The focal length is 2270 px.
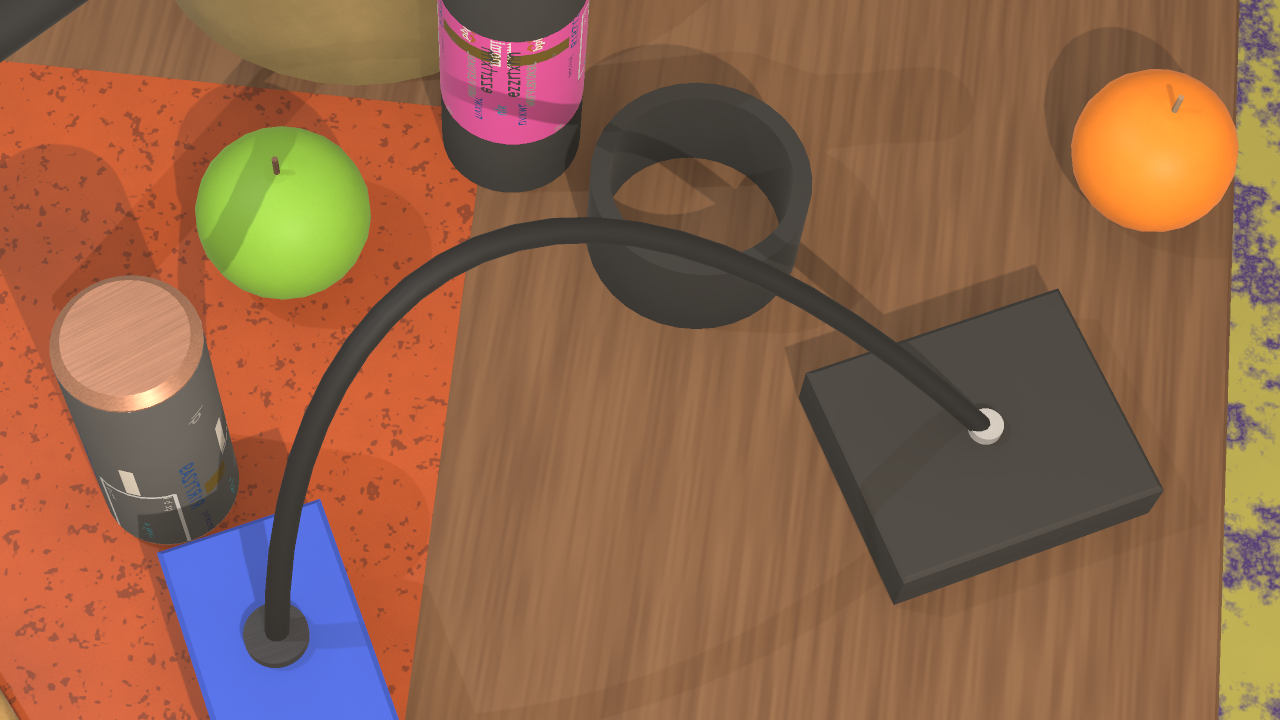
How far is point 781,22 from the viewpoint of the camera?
3.356 feet

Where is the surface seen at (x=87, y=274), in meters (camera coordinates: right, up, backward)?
(-0.230, 0.036, -0.946)

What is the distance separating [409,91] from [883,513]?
285 millimetres

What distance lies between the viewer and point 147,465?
822 millimetres

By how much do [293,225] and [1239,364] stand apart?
4.039 feet

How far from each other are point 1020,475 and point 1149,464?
0.175ft

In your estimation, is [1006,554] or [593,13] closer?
[1006,554]

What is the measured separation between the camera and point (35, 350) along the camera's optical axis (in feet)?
3.051

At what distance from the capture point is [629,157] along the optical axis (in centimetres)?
96.5

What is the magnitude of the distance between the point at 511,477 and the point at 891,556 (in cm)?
15.7

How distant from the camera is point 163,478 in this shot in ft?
2.738

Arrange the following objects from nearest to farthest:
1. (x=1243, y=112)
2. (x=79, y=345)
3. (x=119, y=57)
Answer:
(x=79, y=345) → (x=119, y=57) → (x=1243, y=112)

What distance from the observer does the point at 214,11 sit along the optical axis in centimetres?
97.5

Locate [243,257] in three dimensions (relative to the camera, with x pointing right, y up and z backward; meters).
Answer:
(-0.157, 0.041, -0.901)

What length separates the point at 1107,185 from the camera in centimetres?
94.8

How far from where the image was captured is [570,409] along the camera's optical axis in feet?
3.061

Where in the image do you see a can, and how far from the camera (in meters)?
(147,407), 0.780 meters

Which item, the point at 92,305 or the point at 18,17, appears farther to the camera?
the point at 18,17
